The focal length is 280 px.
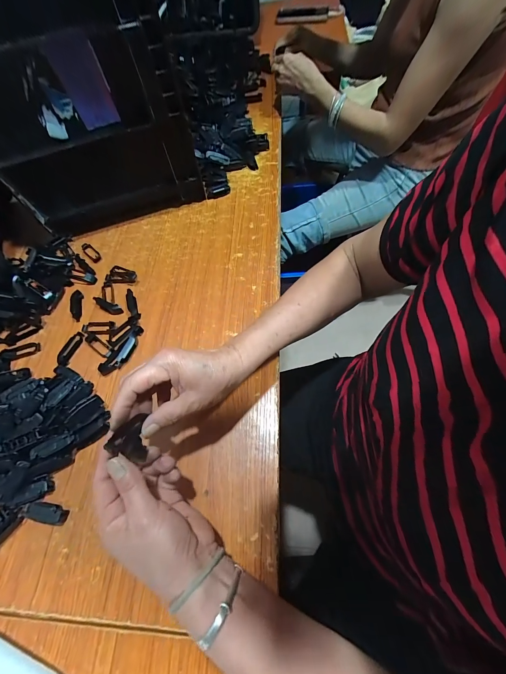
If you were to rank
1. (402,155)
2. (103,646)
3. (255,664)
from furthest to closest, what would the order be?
(402,155) > (103,646) > (255,664)

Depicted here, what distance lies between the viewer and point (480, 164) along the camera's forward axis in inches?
7.82

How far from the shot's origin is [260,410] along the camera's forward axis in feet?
1.219

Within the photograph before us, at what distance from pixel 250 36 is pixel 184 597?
1.206m

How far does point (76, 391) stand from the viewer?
383mm

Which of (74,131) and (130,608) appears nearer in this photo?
(130,608)

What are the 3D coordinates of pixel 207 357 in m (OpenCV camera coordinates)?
(-0.047, 0.021, 0.287)

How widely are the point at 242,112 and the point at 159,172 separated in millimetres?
334

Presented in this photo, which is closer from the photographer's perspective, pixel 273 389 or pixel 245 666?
pixel 245 666

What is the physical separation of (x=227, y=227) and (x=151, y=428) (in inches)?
15.36

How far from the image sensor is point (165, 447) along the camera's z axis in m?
0.355

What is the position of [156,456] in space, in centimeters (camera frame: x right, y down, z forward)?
(-9.7, 12.1, 28.1)

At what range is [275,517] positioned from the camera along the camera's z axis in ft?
1.042

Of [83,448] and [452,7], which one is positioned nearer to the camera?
[83,448]

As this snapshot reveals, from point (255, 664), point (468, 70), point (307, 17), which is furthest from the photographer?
point (307, 17)

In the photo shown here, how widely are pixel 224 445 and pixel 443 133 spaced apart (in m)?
0.766

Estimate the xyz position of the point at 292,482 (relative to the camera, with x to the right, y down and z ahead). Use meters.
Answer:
(0.118, 0.435, 0.837)

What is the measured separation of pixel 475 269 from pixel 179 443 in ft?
1.160

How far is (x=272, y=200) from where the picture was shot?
1.789 feet

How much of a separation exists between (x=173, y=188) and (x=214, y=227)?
0.106m

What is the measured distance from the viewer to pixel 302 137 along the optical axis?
0.896m

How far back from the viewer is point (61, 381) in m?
0.382

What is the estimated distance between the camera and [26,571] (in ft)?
1.028
